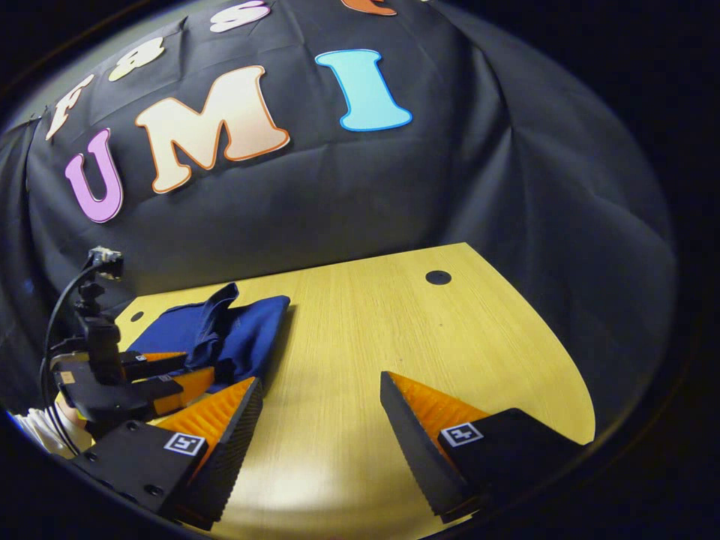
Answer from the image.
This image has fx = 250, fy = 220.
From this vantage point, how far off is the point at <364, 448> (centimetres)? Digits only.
21.4
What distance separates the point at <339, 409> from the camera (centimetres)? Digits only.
27.4
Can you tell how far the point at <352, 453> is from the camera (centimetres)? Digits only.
20.8
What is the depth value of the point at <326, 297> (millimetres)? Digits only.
513
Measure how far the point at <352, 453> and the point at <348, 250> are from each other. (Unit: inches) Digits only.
20.0
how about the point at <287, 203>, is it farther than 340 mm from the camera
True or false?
True.
